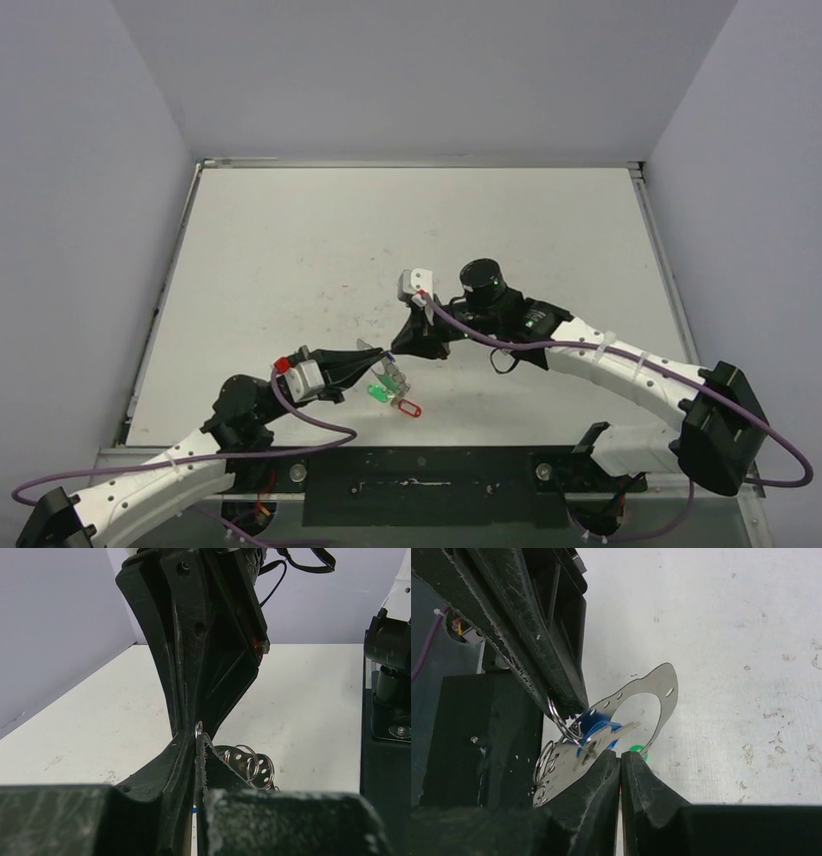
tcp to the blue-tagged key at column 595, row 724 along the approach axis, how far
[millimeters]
9
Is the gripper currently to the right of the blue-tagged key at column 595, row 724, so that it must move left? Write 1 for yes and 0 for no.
1
